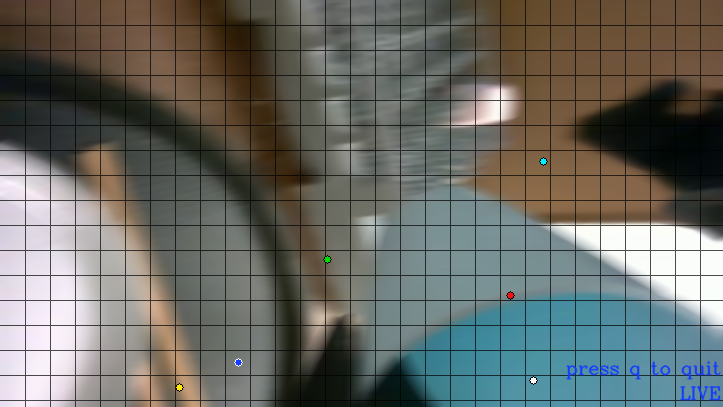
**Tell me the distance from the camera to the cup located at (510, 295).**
Around 6.6 centimeters

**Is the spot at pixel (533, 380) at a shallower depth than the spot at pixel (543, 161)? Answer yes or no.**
Yes

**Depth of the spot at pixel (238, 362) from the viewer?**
Around 28.3 centimeters

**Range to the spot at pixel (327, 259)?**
Around 38.6 centimeters

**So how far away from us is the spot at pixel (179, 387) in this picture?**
Around 23.8 centimeters

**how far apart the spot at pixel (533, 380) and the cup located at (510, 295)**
Around 7.2 centimeters

